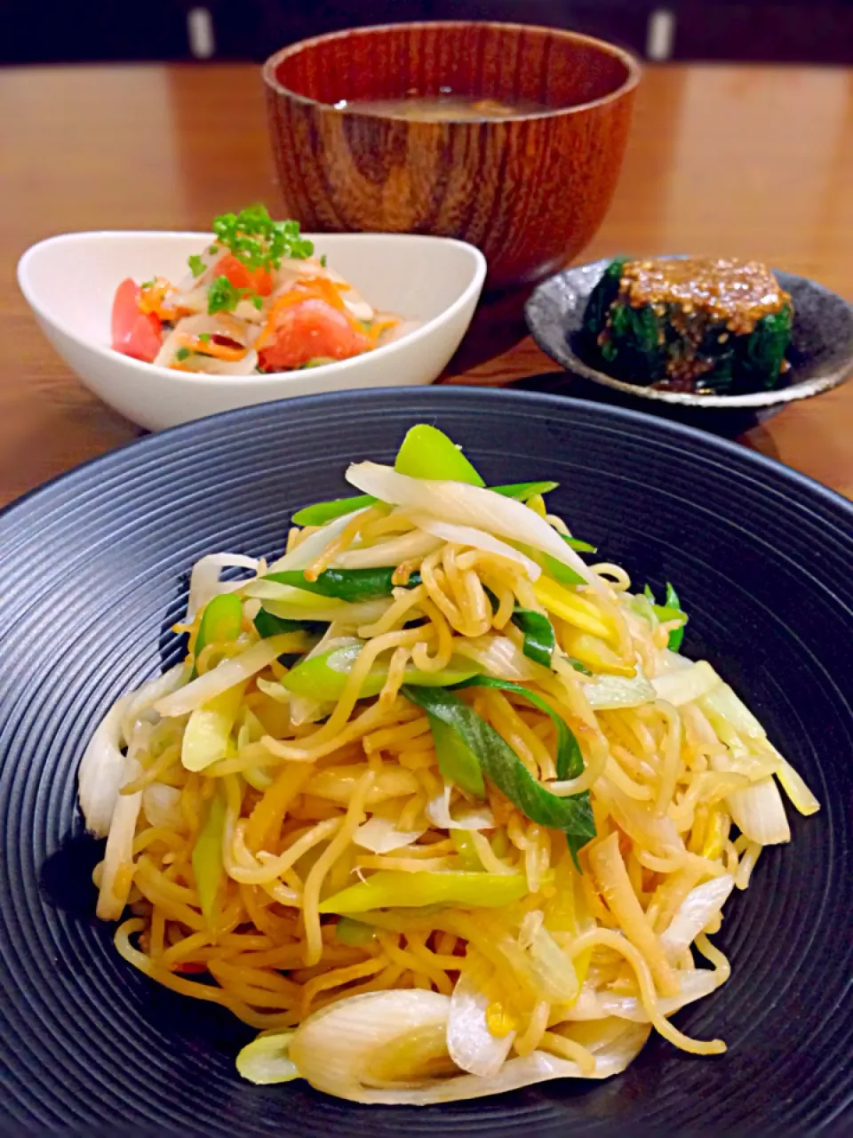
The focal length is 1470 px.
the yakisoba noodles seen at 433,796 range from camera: 0.330 m
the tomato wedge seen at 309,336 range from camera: 0.444 m
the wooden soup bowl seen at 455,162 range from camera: 0.462 m
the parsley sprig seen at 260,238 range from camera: 0.470 m
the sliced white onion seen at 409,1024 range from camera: 0.317 m
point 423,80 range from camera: 0.530 m
